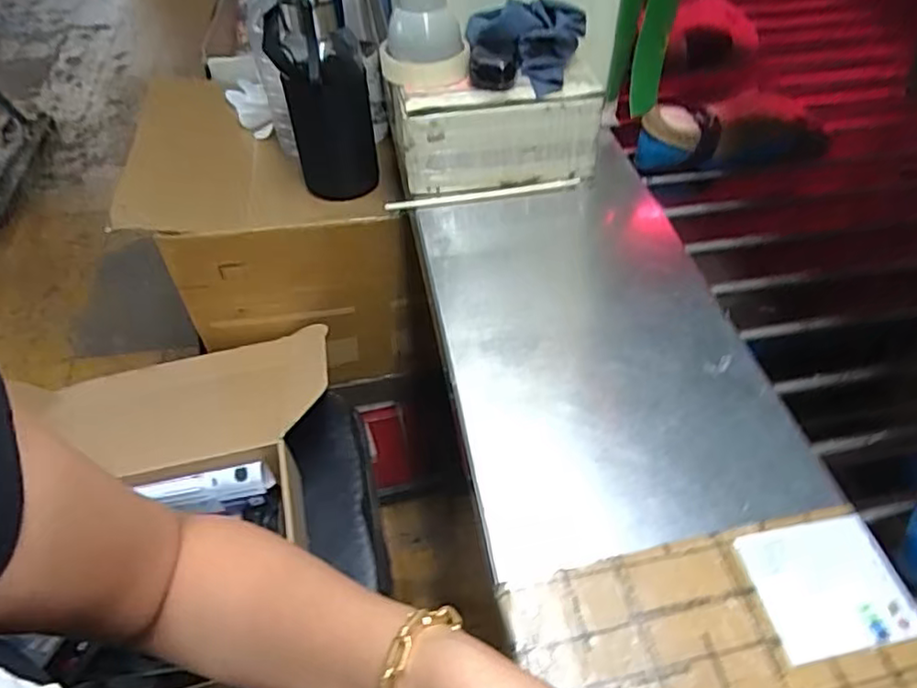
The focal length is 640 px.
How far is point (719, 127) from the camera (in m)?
0.704
